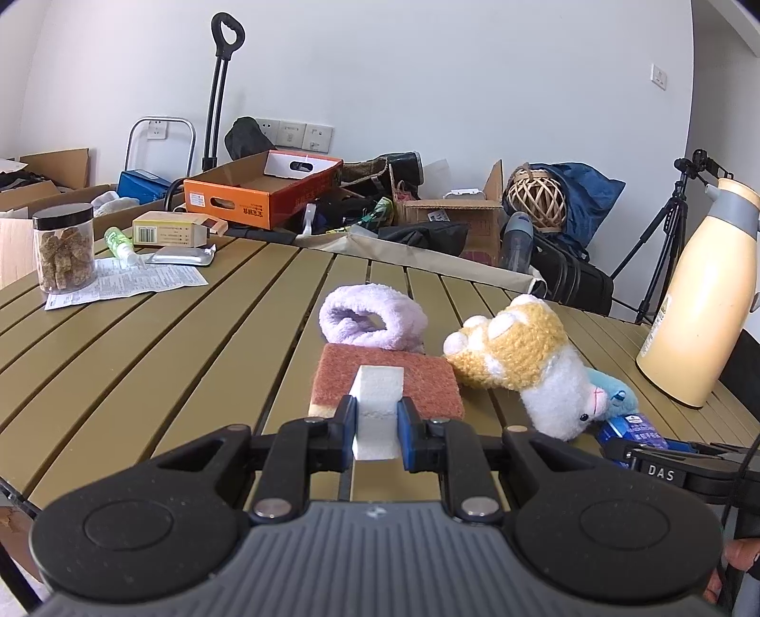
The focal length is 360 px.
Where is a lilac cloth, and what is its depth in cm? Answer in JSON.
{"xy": [346, 309], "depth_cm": 30.7}
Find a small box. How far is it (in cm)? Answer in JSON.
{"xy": [254, 198], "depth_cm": 58.7}
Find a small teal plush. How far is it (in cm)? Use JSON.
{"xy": [623, 403], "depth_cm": 24.7}
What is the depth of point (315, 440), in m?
0.09
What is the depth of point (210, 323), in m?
0.31
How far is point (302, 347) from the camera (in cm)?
31.2
